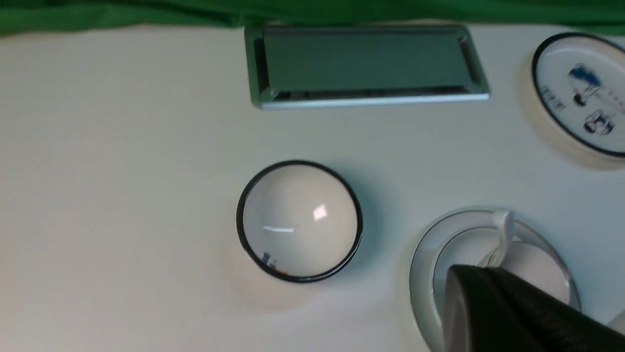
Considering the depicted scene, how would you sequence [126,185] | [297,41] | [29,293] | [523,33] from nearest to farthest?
[29,293], [126,185], [297,41], [523,33]

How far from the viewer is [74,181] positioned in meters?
0.429

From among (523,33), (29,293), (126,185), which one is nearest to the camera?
(29,293)

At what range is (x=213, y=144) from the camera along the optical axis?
0.469 m

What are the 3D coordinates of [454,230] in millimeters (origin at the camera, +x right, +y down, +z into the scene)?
(146, 51, 459)

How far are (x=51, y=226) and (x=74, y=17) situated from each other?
23.8cm

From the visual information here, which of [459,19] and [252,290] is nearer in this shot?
[252,290]

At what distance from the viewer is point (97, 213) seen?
419 millimetres

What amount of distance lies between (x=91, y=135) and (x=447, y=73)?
420mm

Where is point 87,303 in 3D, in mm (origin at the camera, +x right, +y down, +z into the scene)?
(-197, 106, 384)

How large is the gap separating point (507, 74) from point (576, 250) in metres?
0.239

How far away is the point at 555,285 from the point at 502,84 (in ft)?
0.857

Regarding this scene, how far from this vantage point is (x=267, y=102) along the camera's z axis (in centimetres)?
50.1

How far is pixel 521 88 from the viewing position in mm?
576

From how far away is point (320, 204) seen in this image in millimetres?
423

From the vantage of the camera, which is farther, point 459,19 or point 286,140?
point 459,19

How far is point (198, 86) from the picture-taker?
497 mm

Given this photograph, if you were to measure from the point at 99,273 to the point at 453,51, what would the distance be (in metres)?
0.487

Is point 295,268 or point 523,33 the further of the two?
point 523,33

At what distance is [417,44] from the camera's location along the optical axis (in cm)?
57.3

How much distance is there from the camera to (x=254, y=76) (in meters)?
0.513

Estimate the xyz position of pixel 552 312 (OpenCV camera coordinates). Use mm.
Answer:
(51, 28, 94)

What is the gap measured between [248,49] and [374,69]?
0.507 ft
